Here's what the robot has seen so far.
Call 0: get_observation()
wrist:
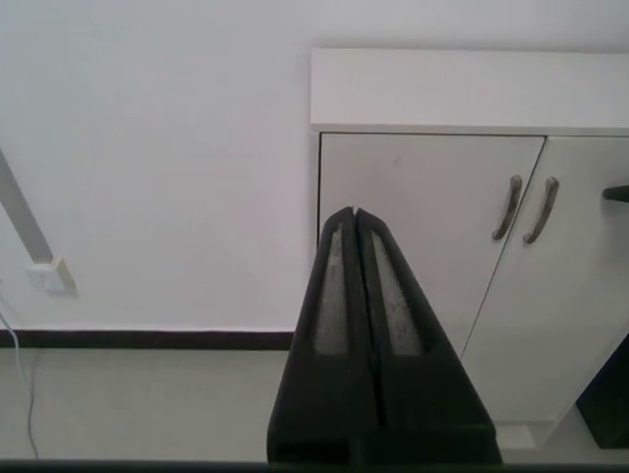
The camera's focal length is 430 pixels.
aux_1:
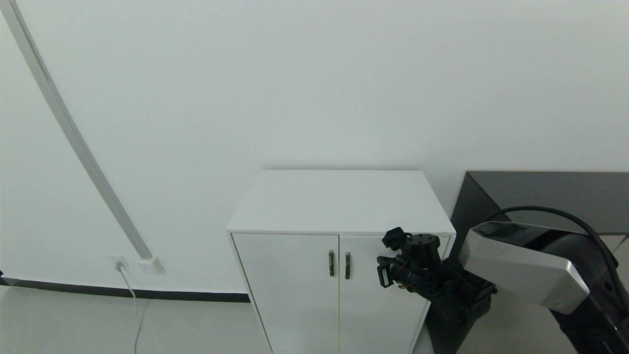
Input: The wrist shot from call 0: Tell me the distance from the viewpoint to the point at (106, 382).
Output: 104.8 cm.
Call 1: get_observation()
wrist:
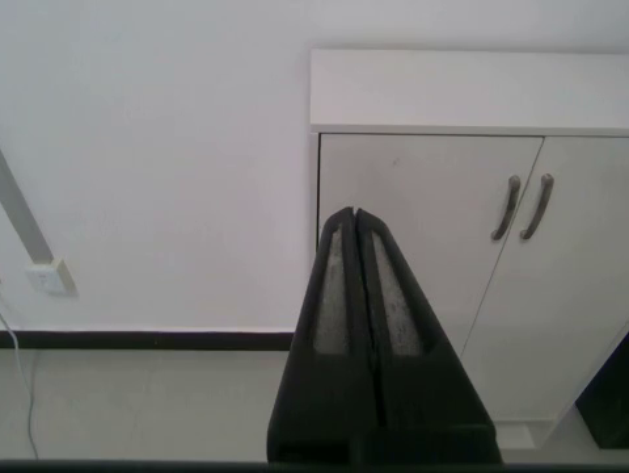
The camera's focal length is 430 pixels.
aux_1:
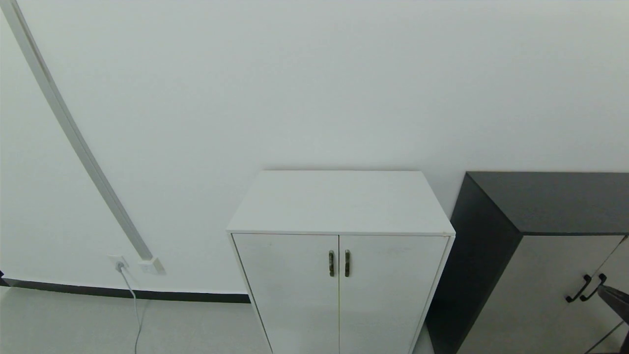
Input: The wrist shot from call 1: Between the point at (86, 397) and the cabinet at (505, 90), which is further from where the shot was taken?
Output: The point at (86, 397).
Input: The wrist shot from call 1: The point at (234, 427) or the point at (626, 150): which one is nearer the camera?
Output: The point at (626, 150).
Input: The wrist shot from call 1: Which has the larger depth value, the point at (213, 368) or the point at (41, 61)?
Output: The point at (213, 368).
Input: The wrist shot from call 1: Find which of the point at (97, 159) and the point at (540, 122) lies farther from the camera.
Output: The point at (97, 159).
